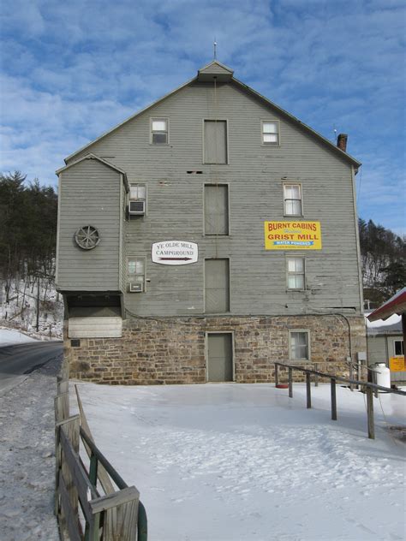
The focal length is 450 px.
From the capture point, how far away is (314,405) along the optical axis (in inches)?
436

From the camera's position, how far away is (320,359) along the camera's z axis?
16.5 meters

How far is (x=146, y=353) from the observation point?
15977 mm

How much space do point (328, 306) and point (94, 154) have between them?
10.2 metres

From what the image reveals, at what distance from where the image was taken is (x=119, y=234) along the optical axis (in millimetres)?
15055

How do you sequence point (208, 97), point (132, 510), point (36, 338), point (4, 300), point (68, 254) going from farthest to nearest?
point (4, 300)
point (36, 338)
point (208, 97)
point (68, 254)
point (132, 510)

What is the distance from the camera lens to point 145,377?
15.9 metres

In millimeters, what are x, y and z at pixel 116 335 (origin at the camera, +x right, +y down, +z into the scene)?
(-3035, 2258, 15883)

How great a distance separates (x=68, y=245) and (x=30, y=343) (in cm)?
2403

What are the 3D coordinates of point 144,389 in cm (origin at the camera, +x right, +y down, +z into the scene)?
(-191, 386, 1482)

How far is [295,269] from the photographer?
17.0m

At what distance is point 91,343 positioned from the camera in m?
15.8

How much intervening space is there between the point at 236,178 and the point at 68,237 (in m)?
6.57

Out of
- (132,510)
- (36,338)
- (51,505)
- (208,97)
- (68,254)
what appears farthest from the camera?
(36,338)

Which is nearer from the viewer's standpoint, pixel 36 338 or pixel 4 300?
pixel 36 338

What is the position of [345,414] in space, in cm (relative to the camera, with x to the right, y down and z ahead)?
(304, 308, 970)

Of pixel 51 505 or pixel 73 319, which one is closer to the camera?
pixel 51 505

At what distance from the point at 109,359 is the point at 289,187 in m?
9.25

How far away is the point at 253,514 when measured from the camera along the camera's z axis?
4.61 meters

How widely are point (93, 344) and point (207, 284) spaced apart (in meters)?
4.56

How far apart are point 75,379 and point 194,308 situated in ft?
15.7

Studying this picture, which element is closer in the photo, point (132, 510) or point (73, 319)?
point (132, 510)

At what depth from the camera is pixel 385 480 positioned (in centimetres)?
548
